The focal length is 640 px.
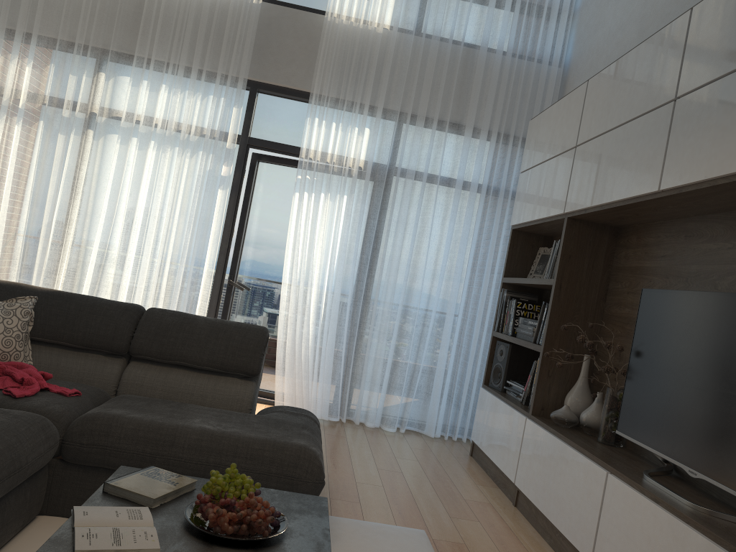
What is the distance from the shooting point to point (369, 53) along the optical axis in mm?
4968

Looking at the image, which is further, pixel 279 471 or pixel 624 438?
pixel 624 438

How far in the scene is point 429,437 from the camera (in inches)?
196

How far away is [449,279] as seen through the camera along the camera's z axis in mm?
4994

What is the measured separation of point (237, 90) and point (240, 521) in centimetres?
373

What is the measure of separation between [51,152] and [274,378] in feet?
7.94

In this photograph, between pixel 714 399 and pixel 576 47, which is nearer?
pixel 714 399

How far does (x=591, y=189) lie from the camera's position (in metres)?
3.33

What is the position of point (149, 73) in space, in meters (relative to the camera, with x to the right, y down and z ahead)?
(-1.61, -1.50, 4.71)

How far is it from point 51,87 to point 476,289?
3530 mm

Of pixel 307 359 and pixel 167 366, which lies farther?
pixel 307 359

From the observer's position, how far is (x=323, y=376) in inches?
187

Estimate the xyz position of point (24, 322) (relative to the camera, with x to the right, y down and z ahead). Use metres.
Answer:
(-1.60, 0.22, 2.98)

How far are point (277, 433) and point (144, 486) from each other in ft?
2.58

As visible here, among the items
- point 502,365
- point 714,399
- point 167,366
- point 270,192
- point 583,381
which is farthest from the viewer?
point 270,192

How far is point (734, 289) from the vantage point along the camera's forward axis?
257 cm

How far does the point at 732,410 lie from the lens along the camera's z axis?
2.26 meters

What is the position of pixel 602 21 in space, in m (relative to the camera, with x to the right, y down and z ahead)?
(1.67, -1.81, 4.53)

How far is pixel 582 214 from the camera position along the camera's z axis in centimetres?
345

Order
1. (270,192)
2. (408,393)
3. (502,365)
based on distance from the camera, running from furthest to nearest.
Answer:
(270,192) > (408,393) > (502,365)

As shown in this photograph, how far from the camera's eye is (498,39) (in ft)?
16.2

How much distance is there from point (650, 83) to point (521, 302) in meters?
1.76

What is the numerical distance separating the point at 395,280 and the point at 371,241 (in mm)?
355
